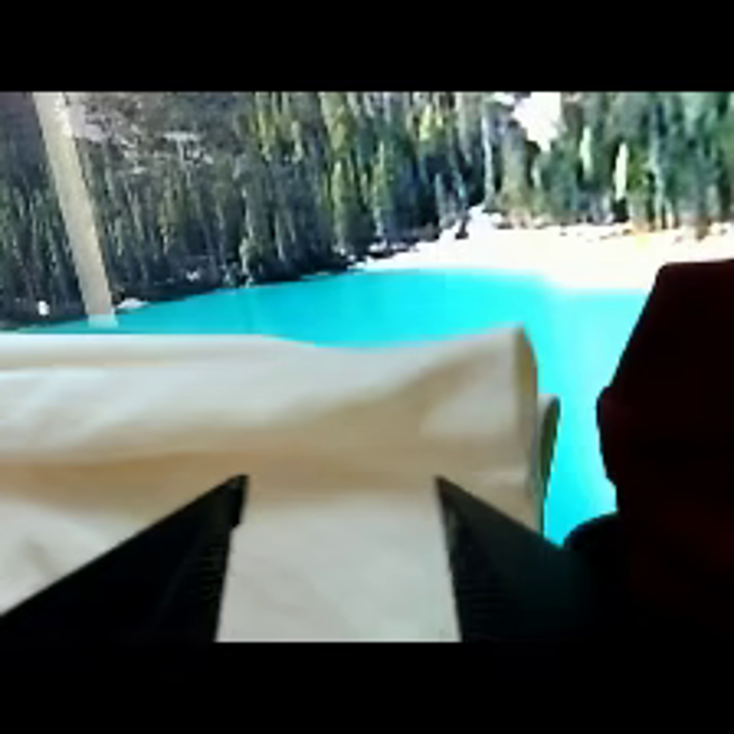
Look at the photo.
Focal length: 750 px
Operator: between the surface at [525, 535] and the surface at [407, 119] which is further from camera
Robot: The more distant is the surface at [407, 119].
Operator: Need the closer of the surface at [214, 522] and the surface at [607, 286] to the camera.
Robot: The closer one is the surface at [214, 522].
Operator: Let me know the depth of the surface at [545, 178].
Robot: Looks like 20.5 centimetres.
